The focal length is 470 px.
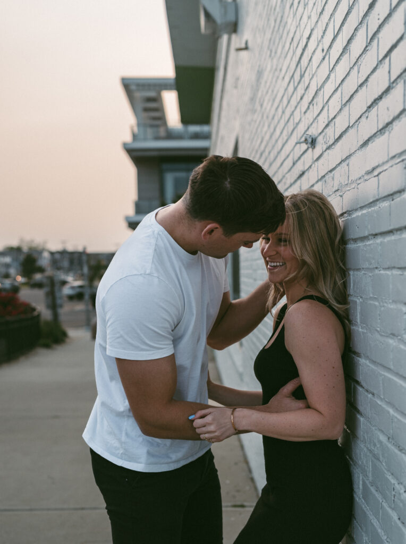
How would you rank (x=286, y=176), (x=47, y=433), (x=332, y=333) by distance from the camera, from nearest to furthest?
(x=332, y=333)
(x=286, y=176)
(x=47, y=433)

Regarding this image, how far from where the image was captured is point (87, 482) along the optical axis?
425cm

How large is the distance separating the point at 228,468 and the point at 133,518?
108 inches

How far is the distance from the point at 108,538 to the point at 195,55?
33.4ft

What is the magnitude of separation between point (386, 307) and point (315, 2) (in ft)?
4.77

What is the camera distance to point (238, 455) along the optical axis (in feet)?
15.8

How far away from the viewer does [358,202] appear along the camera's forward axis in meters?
1.61

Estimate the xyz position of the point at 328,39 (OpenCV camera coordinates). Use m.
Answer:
(0.50, -0.92, 1.87)

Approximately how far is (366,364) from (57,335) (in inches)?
488

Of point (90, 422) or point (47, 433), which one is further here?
point (47, 433)

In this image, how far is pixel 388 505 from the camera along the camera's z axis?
1397mm

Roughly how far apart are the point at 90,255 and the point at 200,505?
1728 cm

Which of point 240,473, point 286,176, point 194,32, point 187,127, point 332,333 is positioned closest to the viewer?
point 332,333

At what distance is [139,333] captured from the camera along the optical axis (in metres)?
1.69

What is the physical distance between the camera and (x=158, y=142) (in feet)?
77.2

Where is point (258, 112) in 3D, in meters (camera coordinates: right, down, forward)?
(0.47, -1.36, 4.03)

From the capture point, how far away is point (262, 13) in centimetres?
363

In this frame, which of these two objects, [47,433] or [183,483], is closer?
[183,483]

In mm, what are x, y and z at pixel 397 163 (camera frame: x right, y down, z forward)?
(517, -288, 1255)

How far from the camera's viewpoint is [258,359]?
1971 millimetres

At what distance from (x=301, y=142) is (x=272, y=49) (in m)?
1.30

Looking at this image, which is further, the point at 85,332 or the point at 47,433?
the point at 85,332

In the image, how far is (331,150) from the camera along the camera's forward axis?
1904 millimetres
